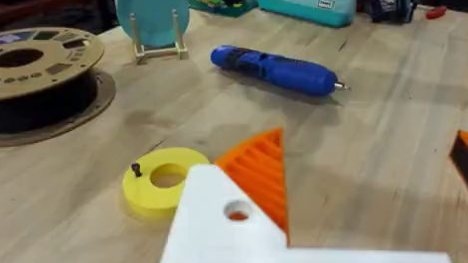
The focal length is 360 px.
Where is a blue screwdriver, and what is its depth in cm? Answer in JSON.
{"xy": [305, 77], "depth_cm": 51.2}
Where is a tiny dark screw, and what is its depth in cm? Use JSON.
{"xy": [135, 167], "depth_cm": 36.7}
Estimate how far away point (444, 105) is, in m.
0.53
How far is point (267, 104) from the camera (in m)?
0.51
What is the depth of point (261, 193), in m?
0.15
